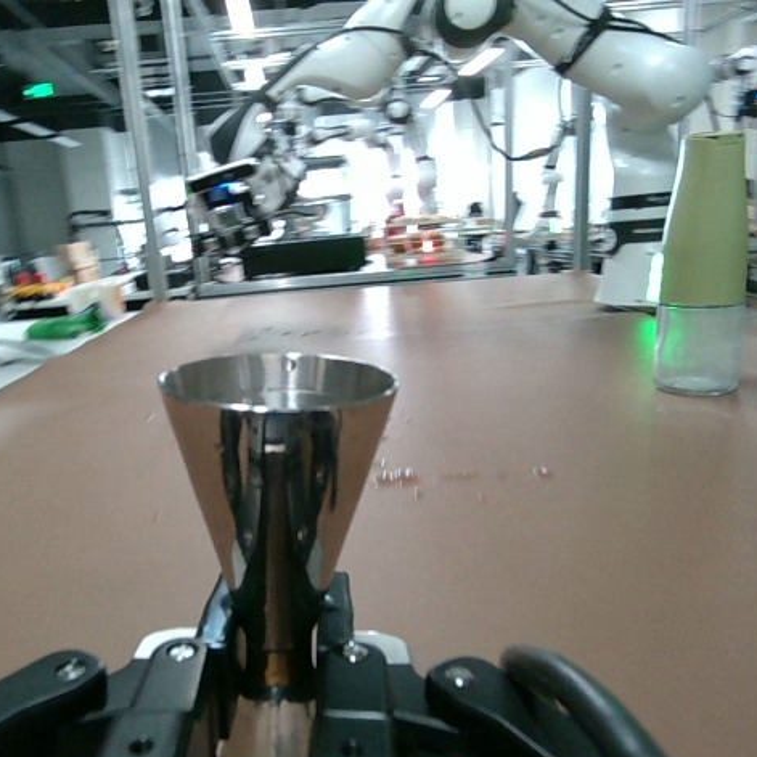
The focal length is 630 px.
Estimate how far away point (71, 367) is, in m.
0.958
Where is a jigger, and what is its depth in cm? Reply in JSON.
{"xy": [275, 429], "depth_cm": 11.0}
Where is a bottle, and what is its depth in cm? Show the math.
Position in the image: (699, 314)
Endpoints: (696, 395), (712, 131)
Size in pixels = sqrt((712 - 696)^2 + (395 - 131)^2) = 264 px
Actual size ≈ 23.3 cm
Distance from the camera = focal length * actual size / size in pixels = 630 * 23.3 / 264 = 55.6 cm
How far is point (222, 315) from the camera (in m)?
1.420
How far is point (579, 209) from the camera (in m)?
1.670
